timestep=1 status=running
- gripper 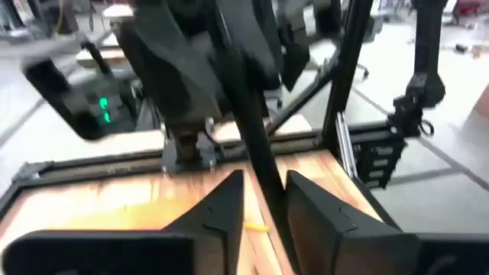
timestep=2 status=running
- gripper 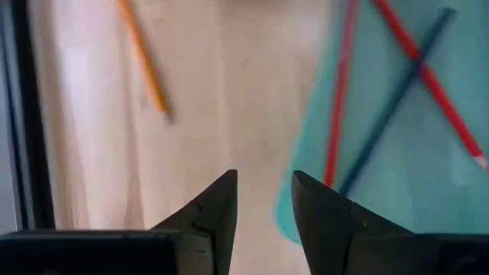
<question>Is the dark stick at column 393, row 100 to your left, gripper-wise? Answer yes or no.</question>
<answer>no</answer>
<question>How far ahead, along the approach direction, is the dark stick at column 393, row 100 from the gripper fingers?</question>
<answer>10.1cm</answer>
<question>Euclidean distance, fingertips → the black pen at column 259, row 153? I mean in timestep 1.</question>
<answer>1.7cm</answer>
